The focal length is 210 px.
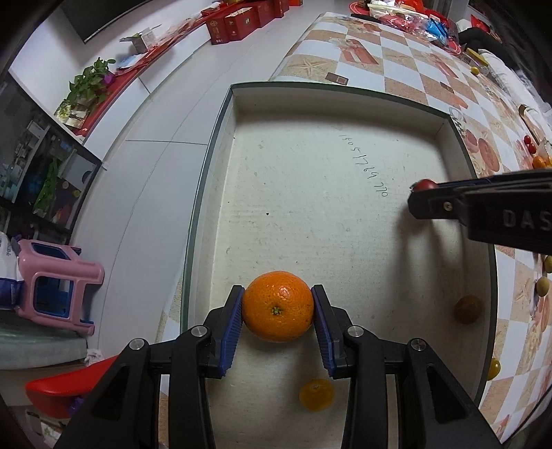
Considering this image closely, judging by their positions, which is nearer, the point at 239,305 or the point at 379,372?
the point at 379,372

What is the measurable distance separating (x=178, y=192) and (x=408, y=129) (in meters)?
0.886

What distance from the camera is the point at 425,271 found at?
0.128 m

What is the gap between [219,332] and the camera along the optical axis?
3.10 inches

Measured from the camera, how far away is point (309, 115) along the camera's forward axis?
169 mm

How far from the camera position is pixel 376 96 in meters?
0.141

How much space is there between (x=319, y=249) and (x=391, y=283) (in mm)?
55

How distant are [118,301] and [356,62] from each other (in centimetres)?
112.4

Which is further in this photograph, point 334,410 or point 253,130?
point 253,130

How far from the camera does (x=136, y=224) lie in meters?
0.822

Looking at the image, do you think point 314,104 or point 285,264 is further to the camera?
point 314,104

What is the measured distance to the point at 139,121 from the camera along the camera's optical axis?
3.358ft

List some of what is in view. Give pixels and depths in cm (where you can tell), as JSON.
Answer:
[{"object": "pink stool", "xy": [52, 276]}, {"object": "red stool", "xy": [62, 390]}, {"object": "white tray", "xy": [214, 145], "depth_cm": 13.1}, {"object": "brownish fruit", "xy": [466, 309]}]

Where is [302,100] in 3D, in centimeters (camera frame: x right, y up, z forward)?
(2.1, 11.8, 15.8)

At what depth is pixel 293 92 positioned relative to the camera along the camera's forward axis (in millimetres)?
150

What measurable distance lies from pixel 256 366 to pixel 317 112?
0.209 metres

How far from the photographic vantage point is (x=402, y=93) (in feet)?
0.614

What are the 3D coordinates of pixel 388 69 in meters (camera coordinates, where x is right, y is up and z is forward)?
(0.156, 0.235, 0.202)
